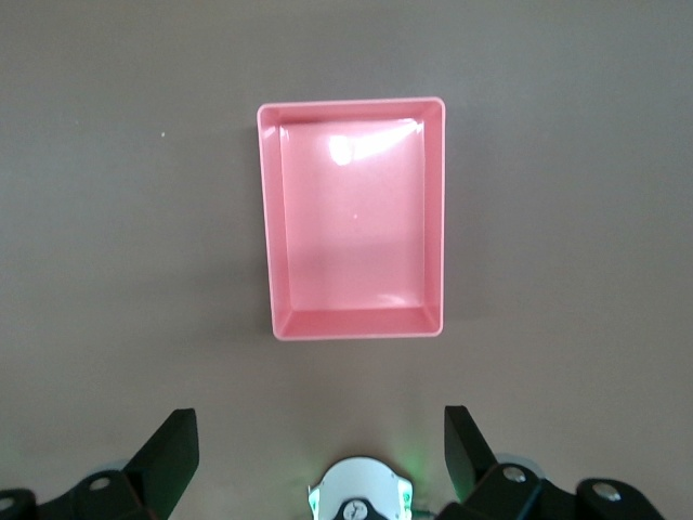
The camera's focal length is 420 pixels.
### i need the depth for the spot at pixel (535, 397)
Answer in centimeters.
Roughly 71.8 centimeters from the viewpoint.

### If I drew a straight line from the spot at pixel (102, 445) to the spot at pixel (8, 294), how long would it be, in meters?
Estimated: 0.311 meters.

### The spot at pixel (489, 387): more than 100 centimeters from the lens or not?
No

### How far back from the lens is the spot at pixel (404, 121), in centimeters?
The spot at pixel (404, 121) sits about 62.6 centimeters away.

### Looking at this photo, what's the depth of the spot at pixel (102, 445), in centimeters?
It's about 75.3 centimeters away.

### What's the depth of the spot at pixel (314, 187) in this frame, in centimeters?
65.1 centimeters or so.

